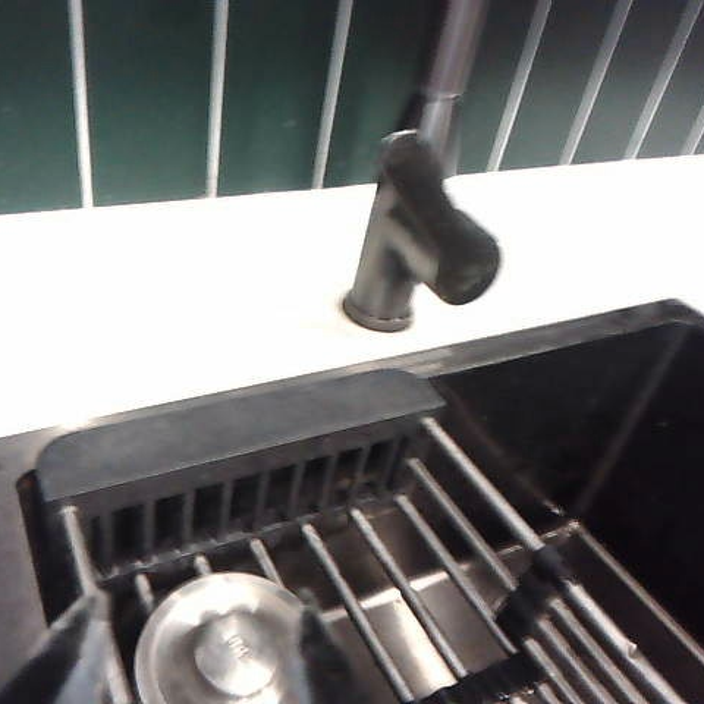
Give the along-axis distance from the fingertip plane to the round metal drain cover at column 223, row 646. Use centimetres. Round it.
~13 cm
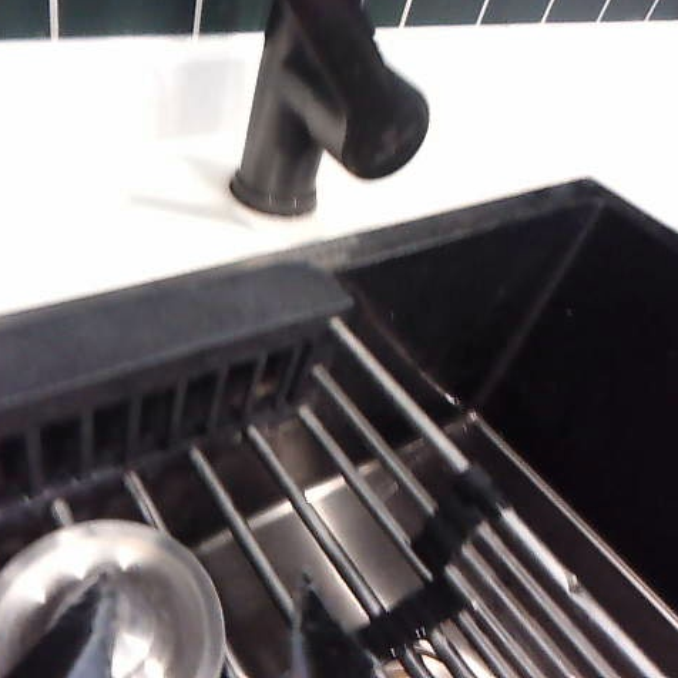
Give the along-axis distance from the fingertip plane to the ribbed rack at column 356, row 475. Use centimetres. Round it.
~17 cm
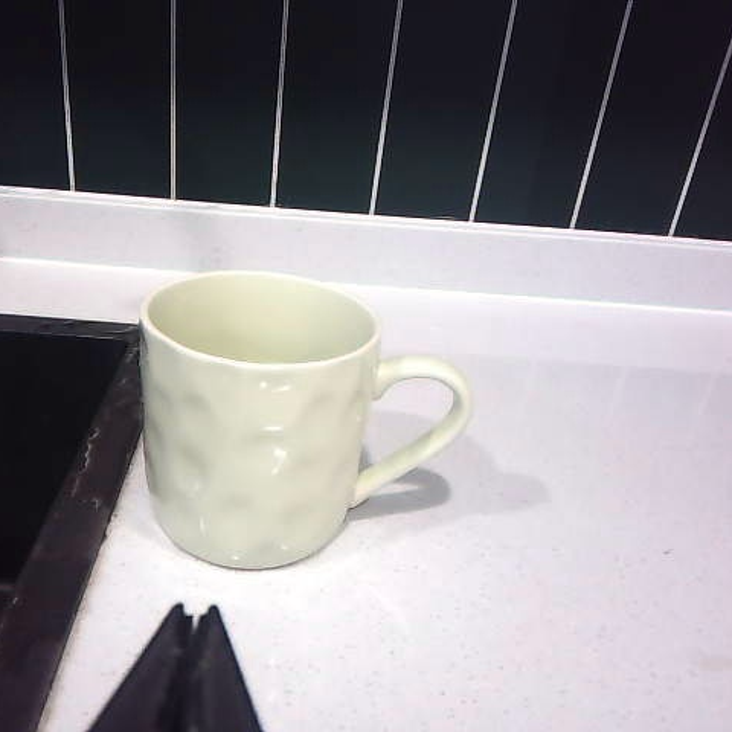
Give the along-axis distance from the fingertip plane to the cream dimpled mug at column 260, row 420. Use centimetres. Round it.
~13 cm
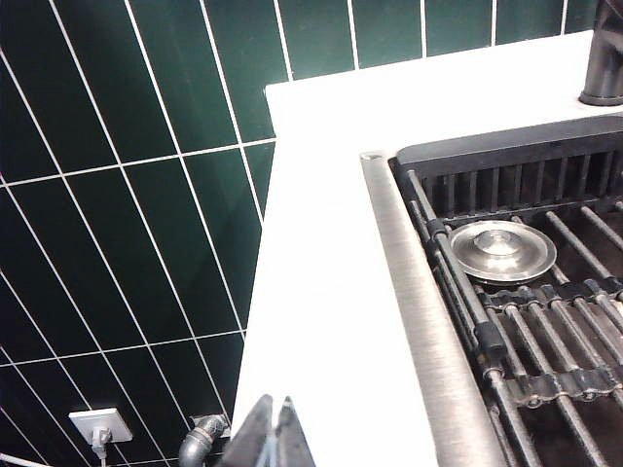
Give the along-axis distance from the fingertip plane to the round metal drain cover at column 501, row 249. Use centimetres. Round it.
~24 cm
